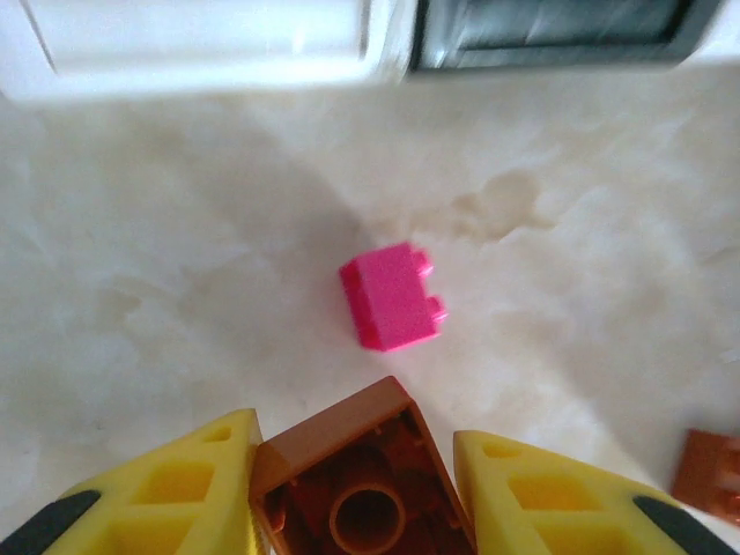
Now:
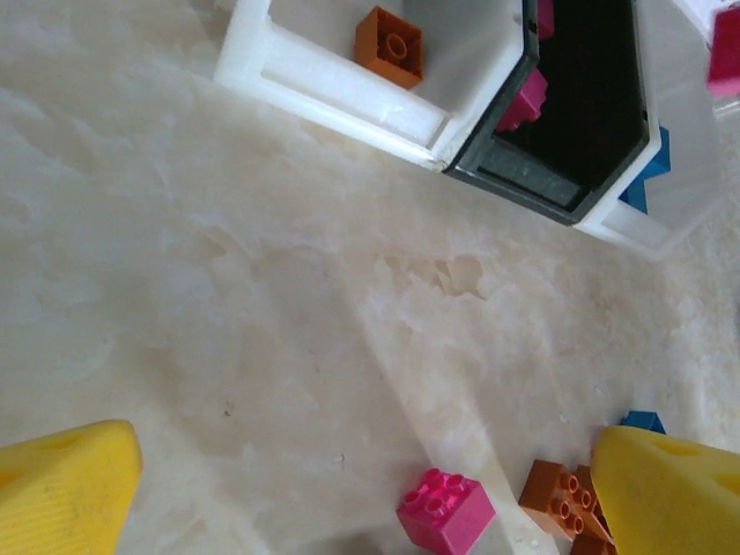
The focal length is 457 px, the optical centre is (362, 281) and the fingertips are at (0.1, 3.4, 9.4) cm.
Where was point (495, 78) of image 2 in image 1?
out of view
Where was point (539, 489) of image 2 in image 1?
[697, 475]
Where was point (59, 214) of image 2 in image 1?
out of view
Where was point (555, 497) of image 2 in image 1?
[726, 488]
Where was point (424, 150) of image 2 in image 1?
[359, 59]
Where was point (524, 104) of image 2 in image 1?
out of view
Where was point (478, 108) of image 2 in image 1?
out of view
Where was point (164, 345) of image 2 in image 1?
[96, 435]
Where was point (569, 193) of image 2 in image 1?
[657, 14]
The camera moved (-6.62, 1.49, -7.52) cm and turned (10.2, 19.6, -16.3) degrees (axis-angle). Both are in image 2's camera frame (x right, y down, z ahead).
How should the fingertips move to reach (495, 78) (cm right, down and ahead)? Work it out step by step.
Same point in image 1: out of view, so can't triangulate
Estimated depth ≈ 21.0 cm
Right of the camera = (x - centre x) · depth / focal length = (495 - 362) · 21.0 / 457 = 6.1 cm
Down from the camera = (y - centre y) · depth / focal length = (78 - 281) · 21.0 / 457 = -9.3 cm
Offset = (right, down, depth) - fingertips = (6.1, -9.3, 21.0) - (0.1, 3.4, 9.4) = (6.0, -12.7, 11.6) cm
Between the fingers? no
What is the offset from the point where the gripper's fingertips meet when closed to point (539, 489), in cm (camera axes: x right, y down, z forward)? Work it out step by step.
Same point in image 1: (697, 475)
Lens distortion: small
With the camera's turn undone = (697, 475) rotated by (-10.2, -19.6, 16.3) degrees = (450, 604)
Shift in y = 604 - 489 = 115 px
Pixels from centre = 604 - 281 = 323 px
Depth = (focal length · move down - pixels from centre · move ahead) / shift = (457 · 1.49 - 323 · (-7.52)) / 115 = (680.93 - (-2428.96)) / 115 = 3109.89 / 115 = 27.0 cm
Right of the camera ≈ 10.6 cm
Down from the camera ≈ 12.5 cm
Offset = (right, down, depth) - fingertips = (10.6, 12.5, 27.0) - (0.1, 3.4, 9.4) = (10.5, 9.1, 17.6) cm
Between the fingers? no
